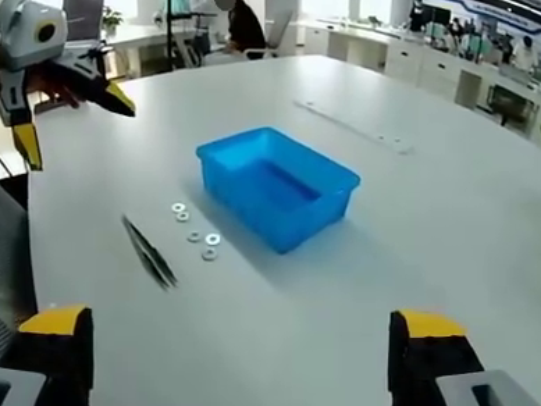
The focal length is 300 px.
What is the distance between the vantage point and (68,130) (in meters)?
0.498

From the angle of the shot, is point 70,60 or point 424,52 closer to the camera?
point 70,60

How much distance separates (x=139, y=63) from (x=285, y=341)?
2725mm

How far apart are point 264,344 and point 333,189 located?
0.662 ft

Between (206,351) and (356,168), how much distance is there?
0.338 metres

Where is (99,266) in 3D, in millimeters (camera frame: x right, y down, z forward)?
(-169, 67, 255)

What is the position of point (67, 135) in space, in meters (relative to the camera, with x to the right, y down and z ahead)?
(-0.405, -0.130, 0.478)

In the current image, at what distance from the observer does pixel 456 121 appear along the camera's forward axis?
68.8cm

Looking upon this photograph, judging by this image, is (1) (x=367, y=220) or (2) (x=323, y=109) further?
(2) (x=323, y=109)

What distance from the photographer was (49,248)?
25.9 centimetres

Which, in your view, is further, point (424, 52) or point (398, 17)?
point (398, 17)

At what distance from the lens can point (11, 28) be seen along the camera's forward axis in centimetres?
16.6

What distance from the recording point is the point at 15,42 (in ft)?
0.570

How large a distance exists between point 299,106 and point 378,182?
308 mm

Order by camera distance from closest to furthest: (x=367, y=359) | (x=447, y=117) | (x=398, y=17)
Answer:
(x=367, y=359)
(x=447, y=117)
(x=398, y=17)

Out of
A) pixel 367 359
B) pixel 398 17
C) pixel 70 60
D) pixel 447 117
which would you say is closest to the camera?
pixel 367 359

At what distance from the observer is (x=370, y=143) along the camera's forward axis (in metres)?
0.514

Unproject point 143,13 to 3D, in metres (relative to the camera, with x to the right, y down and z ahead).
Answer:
(-1.632, -2.496, 3.029)

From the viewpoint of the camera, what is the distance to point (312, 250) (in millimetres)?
301

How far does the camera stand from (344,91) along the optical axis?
2.544ft

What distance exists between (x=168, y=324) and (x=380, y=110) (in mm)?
663

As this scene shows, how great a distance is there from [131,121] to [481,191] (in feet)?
2.212

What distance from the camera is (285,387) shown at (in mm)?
187
